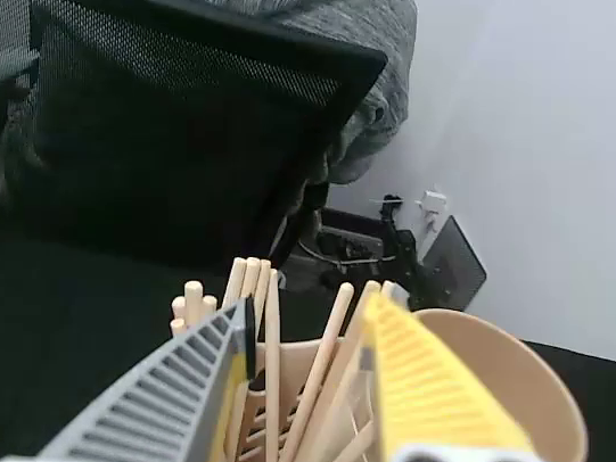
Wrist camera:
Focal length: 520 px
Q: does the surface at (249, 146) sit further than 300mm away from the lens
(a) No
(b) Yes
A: b
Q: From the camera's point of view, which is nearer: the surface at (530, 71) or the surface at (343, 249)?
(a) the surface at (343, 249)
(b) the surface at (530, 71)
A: b
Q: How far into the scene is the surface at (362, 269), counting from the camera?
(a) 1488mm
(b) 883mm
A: a
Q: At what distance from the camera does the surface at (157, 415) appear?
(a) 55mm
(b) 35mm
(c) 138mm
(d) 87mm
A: d
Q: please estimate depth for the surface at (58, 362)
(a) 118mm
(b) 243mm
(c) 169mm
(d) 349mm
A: d
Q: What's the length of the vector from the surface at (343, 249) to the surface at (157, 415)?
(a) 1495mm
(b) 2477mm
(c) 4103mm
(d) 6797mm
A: a
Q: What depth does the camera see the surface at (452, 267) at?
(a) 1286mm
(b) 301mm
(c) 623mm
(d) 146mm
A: a
